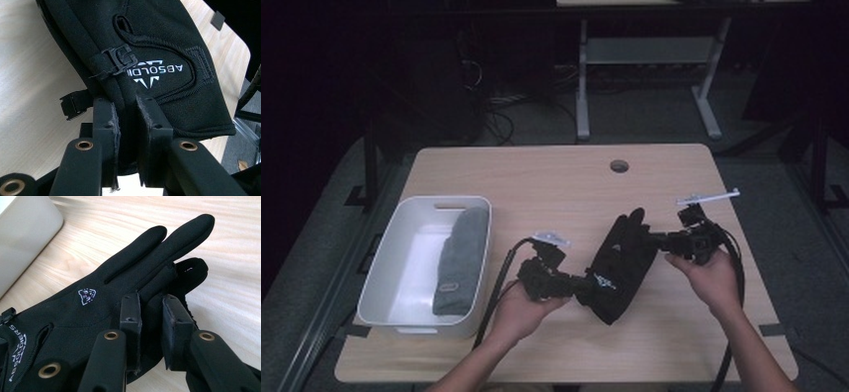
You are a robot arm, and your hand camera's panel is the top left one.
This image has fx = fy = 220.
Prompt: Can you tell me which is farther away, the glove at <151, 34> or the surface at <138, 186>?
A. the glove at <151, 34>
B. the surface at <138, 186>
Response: B

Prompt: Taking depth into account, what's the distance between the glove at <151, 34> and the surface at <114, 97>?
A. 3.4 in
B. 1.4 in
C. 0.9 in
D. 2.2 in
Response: D

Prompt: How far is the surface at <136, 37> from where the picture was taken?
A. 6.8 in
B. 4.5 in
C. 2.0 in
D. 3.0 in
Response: B

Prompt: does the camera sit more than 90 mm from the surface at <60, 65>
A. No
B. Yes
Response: B

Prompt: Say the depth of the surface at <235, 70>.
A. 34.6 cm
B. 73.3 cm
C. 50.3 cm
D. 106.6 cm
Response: A

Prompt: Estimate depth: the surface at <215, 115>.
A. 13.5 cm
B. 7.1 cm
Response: A

